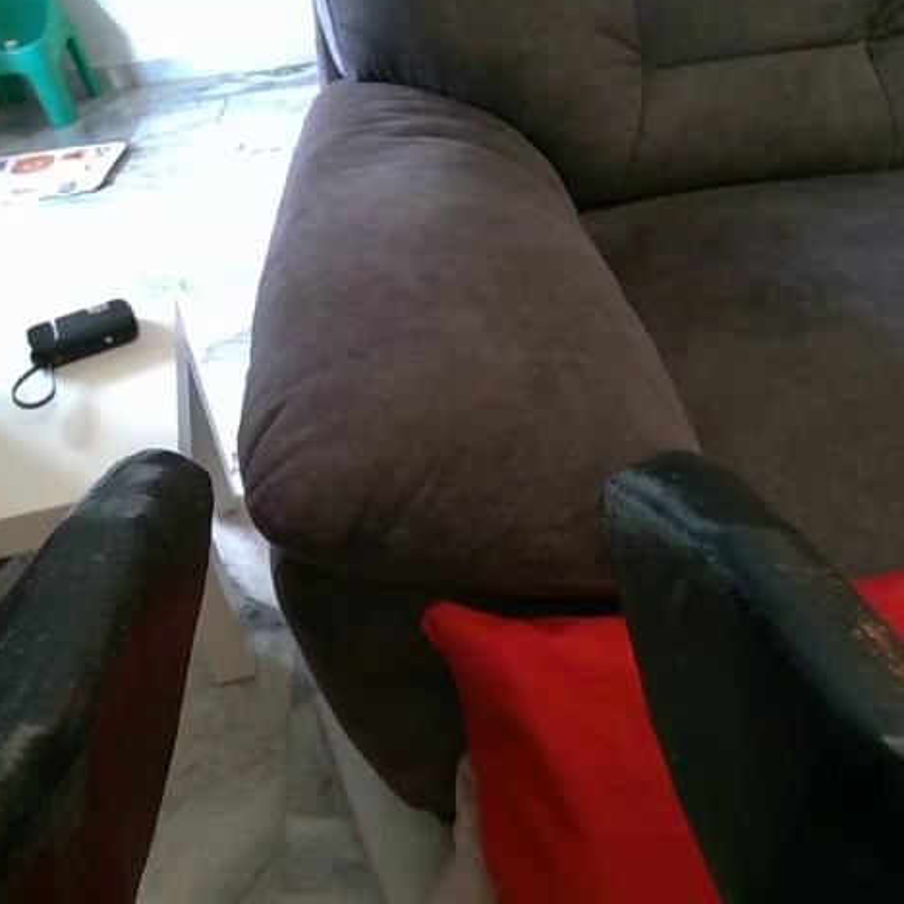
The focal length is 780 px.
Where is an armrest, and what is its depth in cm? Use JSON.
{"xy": [456, 373], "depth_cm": 40.2}
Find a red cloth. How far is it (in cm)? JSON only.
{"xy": [582, 816], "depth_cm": 36.4}
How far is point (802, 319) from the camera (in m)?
0.593
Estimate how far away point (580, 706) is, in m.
0.372
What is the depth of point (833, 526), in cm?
47.6
